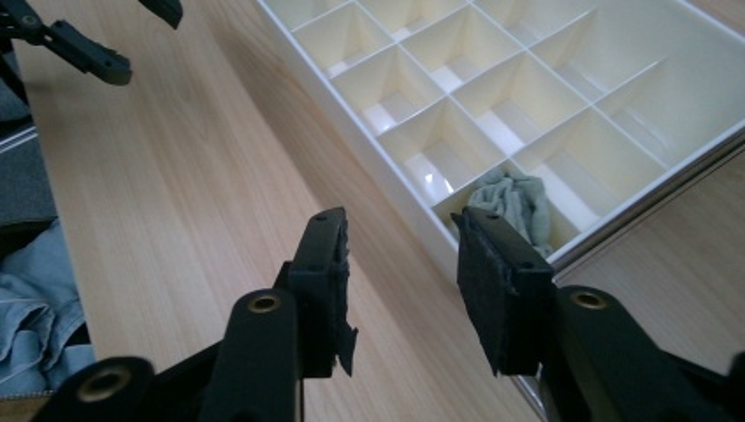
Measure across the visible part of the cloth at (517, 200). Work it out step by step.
Physical span ≈ 4.5 cm
Endpoints: (485, 178), (550, 223)
Span in pixels = √((550 - 485)² + (223 - 178)²) = 79 px
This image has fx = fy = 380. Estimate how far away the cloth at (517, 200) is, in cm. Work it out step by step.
Depth = focal length × physical span / span in pixels = 380 × 4.5 / 79 = 21.6 cm
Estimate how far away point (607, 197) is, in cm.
25.2
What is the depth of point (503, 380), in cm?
21.7
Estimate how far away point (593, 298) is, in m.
0.066
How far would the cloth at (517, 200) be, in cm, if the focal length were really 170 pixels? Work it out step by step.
Depth = focal length × physical span / span in pixels = 170 × 4.5 / 79 = 9.7 cm
